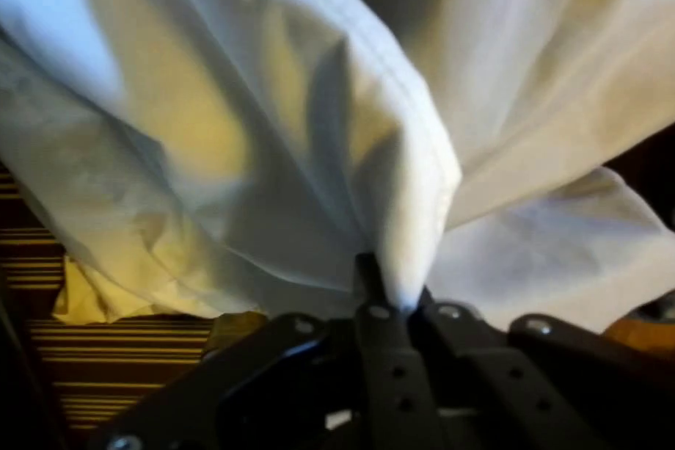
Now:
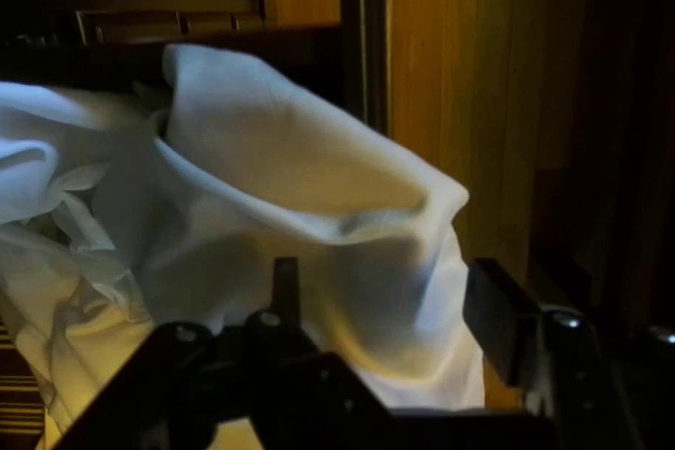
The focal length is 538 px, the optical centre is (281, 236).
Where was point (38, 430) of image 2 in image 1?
[57, 284]
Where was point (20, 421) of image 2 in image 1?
[44, 275]
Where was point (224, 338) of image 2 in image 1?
on the gripper
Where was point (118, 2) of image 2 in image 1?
out of view
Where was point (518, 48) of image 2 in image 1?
out of view
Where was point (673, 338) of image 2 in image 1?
on the gripper
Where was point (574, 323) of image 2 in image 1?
on the gripper
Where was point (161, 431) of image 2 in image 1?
on the gripper
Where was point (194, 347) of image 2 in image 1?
on the gripper
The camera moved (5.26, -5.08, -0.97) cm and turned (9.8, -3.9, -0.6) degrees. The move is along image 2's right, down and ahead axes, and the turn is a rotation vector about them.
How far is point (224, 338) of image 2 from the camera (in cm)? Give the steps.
Match in image 1: it moves with the camera, so can't triangulate
Estimated depth ≈ 12.5 cm
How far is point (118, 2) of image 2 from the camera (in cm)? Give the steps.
Match in image 1: out of view, so can't triangulate
Estimated depth ≈ 47.0 cm
